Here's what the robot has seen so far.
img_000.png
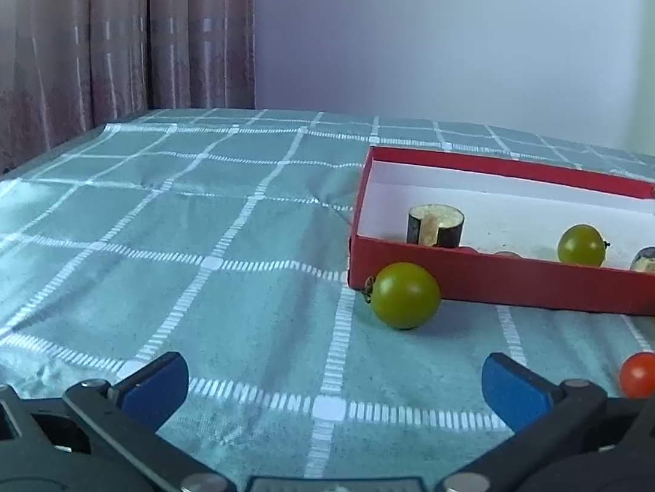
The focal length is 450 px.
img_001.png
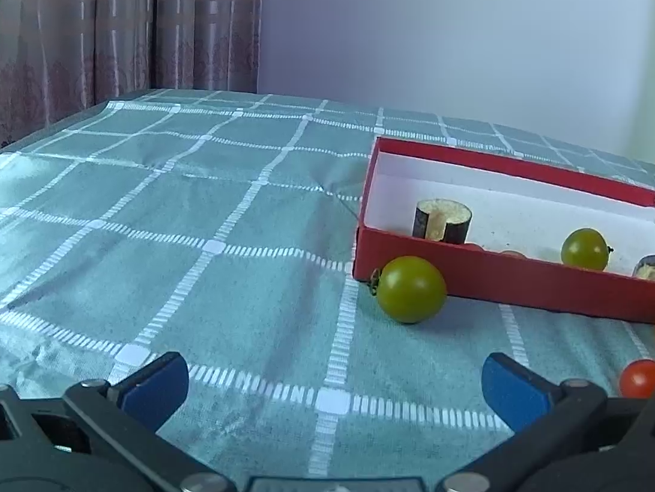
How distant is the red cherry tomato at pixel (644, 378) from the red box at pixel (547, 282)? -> Looks like 8.1 cm.
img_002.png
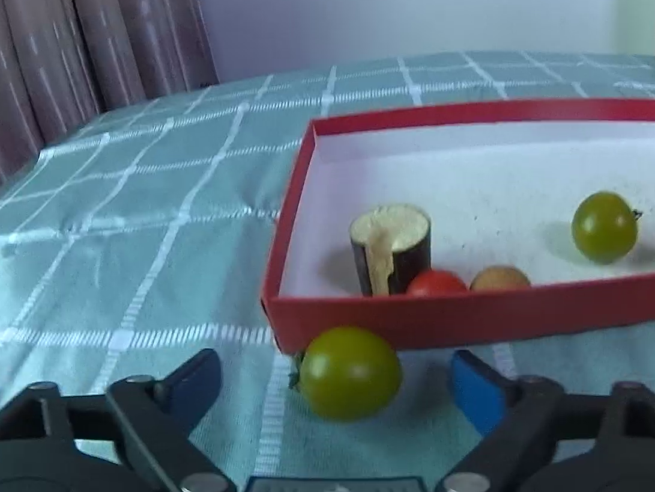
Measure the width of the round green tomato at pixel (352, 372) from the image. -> Looks like 3.4 cm.
